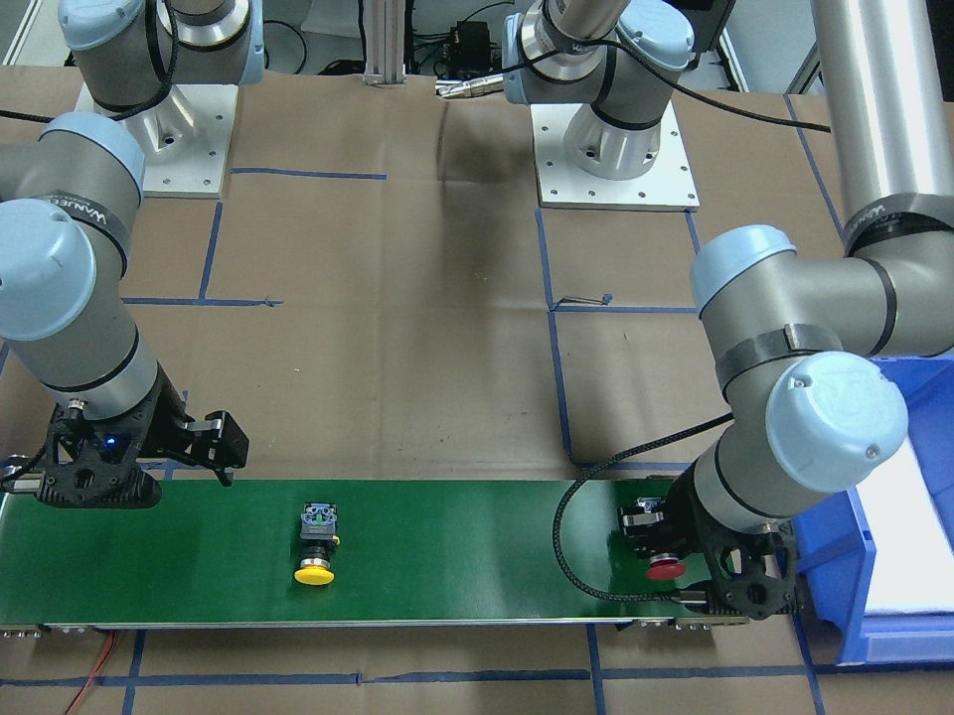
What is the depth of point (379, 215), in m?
1.053
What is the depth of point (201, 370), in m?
0.912
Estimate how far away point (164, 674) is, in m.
0.726
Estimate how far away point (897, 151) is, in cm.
50.2
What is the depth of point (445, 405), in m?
0.898
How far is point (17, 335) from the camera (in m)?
0.422
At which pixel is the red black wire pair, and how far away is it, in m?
(111, 637), 0.734 m
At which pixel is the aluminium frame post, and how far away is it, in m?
(385, 21), 1.088 m
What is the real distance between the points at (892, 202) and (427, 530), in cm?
51.5
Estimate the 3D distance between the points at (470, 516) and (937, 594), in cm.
53.3
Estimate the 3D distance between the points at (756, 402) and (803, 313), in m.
0.071
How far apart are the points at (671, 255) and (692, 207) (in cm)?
10.6
